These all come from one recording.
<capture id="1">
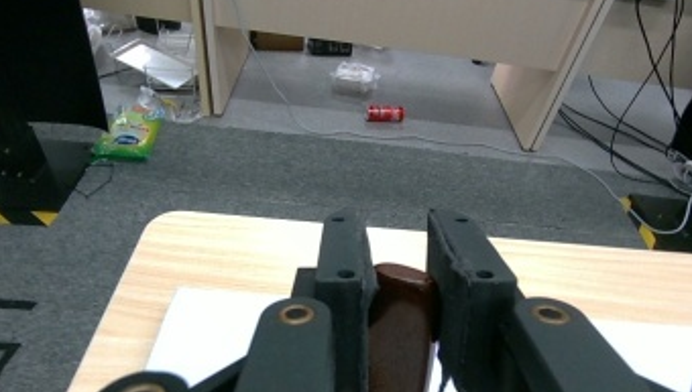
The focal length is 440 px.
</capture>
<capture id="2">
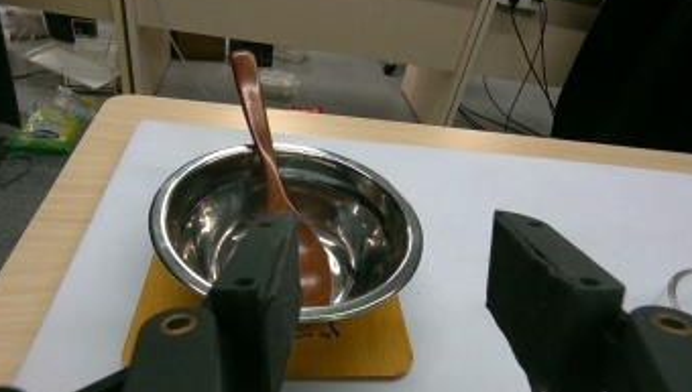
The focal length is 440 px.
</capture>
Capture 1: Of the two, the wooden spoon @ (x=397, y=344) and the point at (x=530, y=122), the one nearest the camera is the wooden spoon @ (x=397, y=344).
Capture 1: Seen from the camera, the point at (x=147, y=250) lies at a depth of 33 centimetres.
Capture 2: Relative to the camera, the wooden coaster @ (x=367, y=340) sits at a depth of 23 centimetres.
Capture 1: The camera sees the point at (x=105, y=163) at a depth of 135 centimetres.
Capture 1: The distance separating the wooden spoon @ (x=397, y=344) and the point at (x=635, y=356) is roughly 27 centimetres.
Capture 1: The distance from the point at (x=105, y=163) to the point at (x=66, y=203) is 19 centimetres.
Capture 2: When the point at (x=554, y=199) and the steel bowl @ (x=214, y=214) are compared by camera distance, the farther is the point at (x=554, y=199).
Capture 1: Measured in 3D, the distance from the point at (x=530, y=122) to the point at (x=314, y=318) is 179 centimetres.
